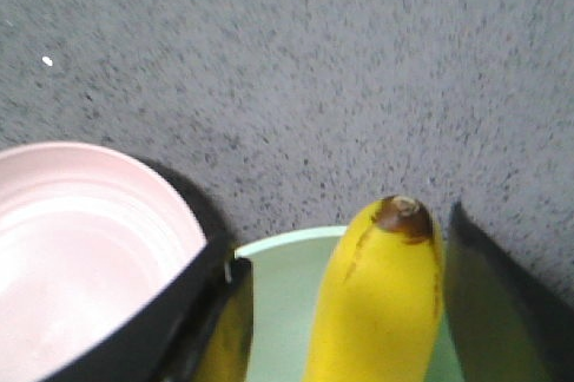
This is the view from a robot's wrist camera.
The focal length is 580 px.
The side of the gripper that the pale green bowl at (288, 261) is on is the left.
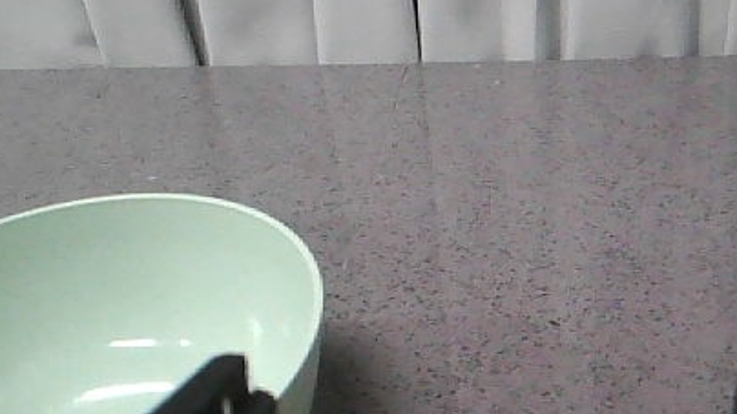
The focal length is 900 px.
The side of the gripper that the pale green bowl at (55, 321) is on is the left.
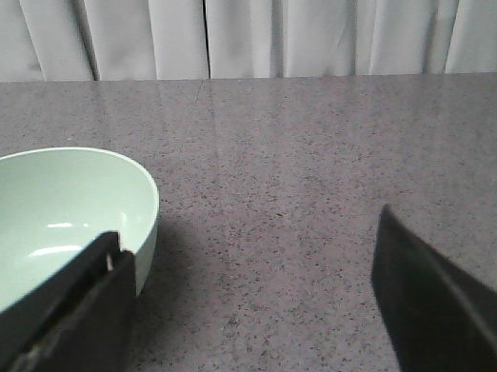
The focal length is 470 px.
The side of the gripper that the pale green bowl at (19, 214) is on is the left.
